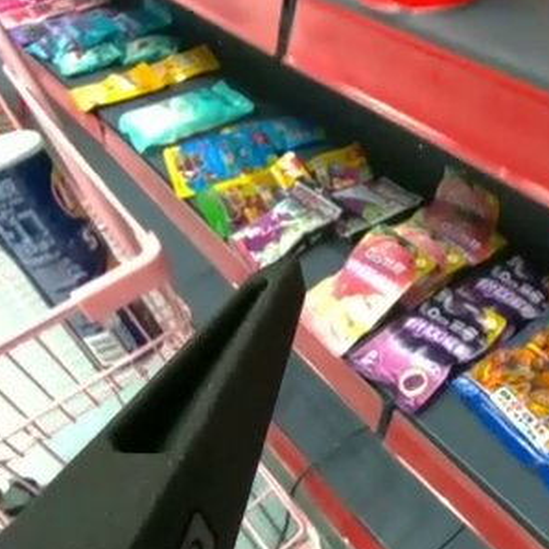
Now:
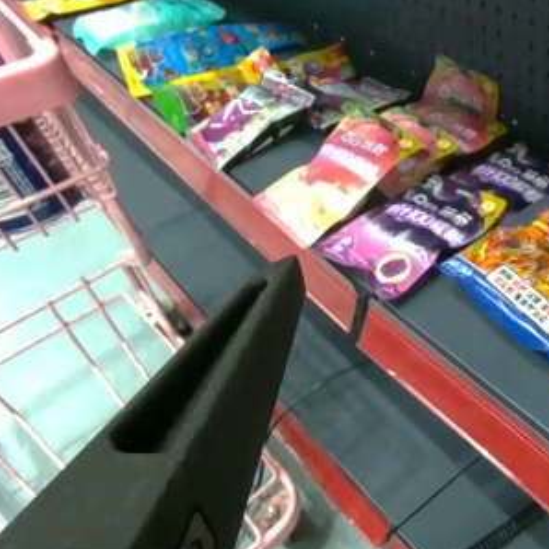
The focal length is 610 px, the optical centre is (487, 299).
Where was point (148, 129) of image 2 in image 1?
[191, 226]
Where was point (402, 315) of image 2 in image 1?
[421, 424]
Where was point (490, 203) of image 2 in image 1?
[492, 320]
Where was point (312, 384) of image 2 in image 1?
[332, 441]
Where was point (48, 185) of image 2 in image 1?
[147, 340]
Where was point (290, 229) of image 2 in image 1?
[323, 338]
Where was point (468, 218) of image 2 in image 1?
[474, 333]
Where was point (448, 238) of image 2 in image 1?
[457, 353]
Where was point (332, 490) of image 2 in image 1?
[351, 538]
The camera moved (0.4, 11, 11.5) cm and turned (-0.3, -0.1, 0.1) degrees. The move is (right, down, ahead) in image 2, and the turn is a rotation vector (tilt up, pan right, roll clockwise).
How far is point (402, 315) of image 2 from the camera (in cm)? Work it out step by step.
Same point in image 1: (421, 424)
Lens distortion: small
Without the rotation = (421, 424) rotated by (0.3, 0.1, -0.1) degrees = (422, 421)
Shift in y = 421 - 315 = 106 px
Pixels from centre = 421 - 299 = 122 px
Depth = (focal length * move down - pixels from centre * move ahead) / shift = (610 * 11 - 122 * 11.5) / 106 = (6710 - 1403) / 106 = 5307 / 106 = 50.1 cm
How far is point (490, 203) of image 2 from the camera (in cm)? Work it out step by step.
Same point in image 1: (492, 320)
Lens distortion: small
Without the rotation = (492, 320) rotated by (0.3, 0.1, -0.1) degrees = (493, 317)
Shift in y = 317 - 203 = 114 px
Pixels from centre = 317 - 299 = 18 px
Depth = (focal length * move down - pixels from centre * move ahead) / shift = (610 * 11 - 18 * 11.5) / 114 = (6710 - 207) / 114 = 6503 / 114 = 57.0 cm
